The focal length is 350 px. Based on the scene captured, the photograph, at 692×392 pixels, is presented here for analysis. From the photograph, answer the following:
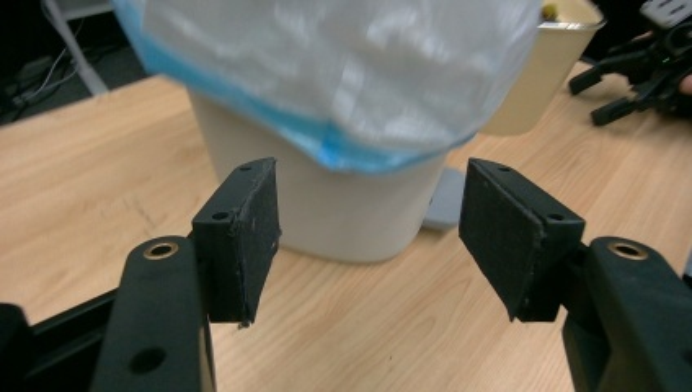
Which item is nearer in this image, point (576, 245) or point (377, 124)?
point (576, 245)

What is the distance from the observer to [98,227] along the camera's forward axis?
0.999ft

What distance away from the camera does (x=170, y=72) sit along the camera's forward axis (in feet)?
0.522

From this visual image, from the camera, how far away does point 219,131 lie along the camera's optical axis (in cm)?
22.8

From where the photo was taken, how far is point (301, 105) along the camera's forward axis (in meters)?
0.158

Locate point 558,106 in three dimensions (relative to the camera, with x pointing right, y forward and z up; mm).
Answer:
(295, 481, 121)

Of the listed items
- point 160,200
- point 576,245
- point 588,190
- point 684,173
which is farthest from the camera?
point 684,173

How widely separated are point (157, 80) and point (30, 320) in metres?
0.339

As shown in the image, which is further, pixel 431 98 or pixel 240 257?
pixel 431 98

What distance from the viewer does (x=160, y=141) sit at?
0.389 m

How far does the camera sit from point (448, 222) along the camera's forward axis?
0.290 metres

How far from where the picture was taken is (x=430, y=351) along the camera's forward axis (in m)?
0.246

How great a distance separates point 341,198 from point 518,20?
0.137m

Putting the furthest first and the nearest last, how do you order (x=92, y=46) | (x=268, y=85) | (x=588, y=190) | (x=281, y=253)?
1. (x=92, y=46)
2. (x=588, y=190)
3. (x=281, y=253)
4. (x=268, y=85)

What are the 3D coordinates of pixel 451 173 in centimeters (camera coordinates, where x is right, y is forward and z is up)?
(10.0, 33.0, 2.0)

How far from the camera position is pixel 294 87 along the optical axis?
153mm

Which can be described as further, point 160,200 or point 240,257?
point 160,200

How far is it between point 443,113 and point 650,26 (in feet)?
1.457

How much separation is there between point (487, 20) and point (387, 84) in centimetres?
4.6

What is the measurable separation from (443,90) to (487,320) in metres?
0.189

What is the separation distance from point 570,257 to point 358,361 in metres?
0.196

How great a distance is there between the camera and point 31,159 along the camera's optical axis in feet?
1.185

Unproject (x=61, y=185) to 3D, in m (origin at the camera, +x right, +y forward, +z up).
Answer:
(-0.272, 0.337, 0.009)
